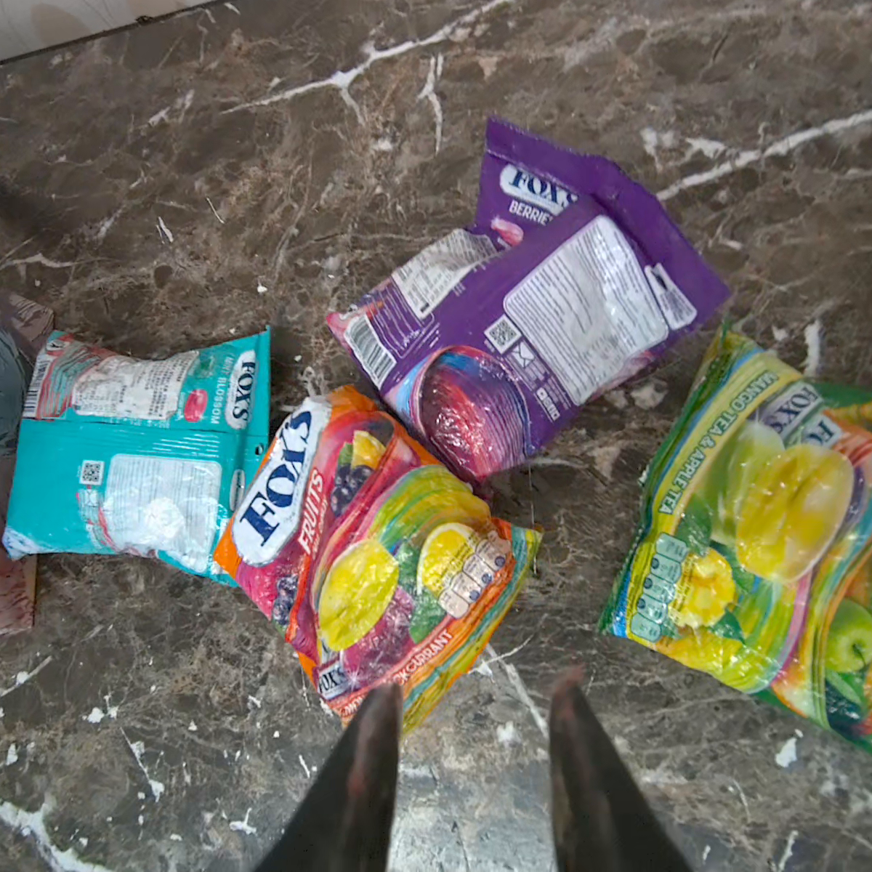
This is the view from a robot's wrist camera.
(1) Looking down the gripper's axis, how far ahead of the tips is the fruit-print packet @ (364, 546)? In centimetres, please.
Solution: 10 cm from the fingertips.
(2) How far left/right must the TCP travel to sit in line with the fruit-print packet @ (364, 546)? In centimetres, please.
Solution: For the fruit-print packet @ (364, 546): 5 cm left.
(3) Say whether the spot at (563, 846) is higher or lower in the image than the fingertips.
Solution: In the image, the spot at (563, 846) appears lower than the fingertips.
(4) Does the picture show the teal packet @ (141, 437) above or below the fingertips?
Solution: The teal packet @ (141, 437) appears above the fingertips in the picture.
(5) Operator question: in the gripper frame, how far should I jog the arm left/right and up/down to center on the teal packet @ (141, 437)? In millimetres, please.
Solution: It's 182 mm left and 33 mm down in the gripper's frame.
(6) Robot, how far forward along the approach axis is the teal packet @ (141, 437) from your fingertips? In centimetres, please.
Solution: Estimated 17 cm.
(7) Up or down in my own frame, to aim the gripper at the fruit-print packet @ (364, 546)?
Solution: It's down.
